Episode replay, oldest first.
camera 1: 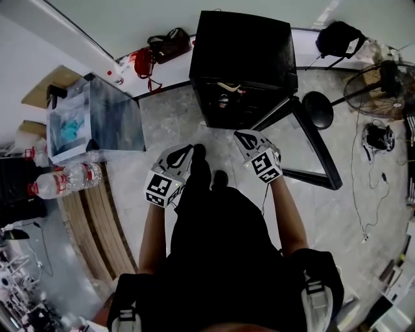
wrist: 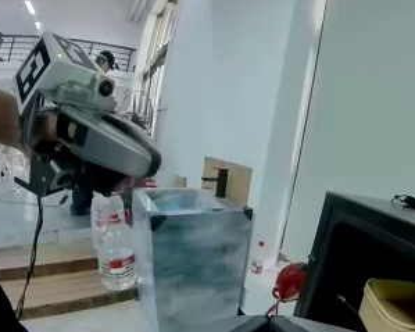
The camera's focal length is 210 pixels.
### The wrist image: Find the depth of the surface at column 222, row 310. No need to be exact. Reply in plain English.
Roughly 107 centimeters from the viewpoint.

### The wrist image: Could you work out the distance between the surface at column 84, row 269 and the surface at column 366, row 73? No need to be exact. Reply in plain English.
Somewhere around 224 centimeters.

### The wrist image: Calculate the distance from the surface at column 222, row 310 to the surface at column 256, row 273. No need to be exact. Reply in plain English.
Straight line: 31 centimeters.

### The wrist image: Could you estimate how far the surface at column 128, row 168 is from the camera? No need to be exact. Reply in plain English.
It's about 20 centimeters away.

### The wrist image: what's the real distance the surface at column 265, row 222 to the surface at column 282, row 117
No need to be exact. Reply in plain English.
Just about 59 centimeters.

